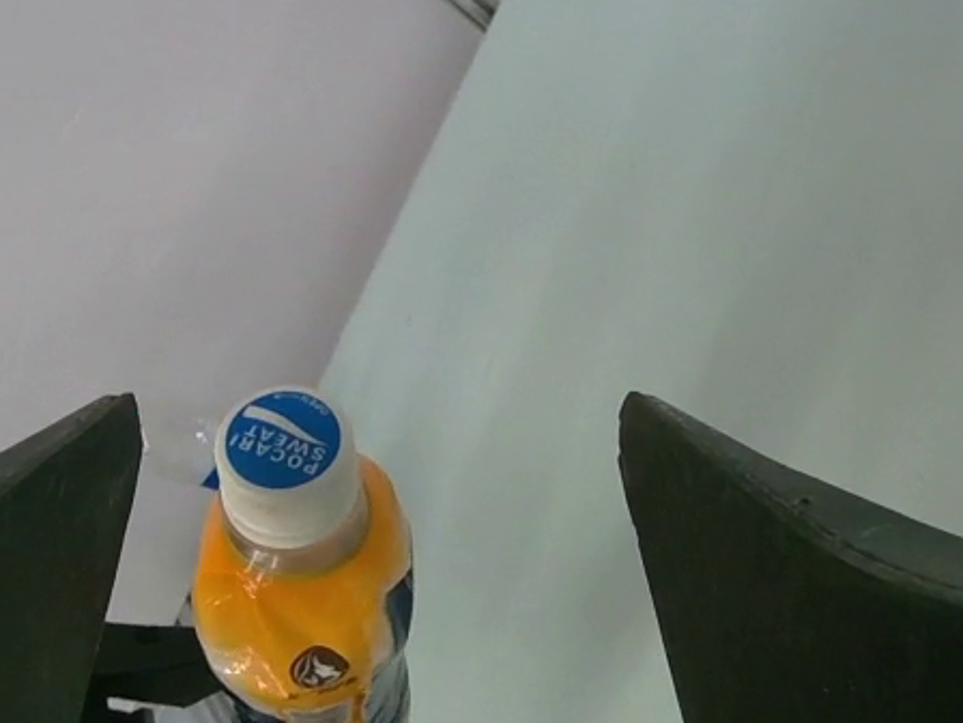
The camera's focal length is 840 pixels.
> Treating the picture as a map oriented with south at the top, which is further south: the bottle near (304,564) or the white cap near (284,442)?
The white cap.
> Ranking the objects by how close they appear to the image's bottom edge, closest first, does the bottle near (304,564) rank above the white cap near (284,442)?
Yes.
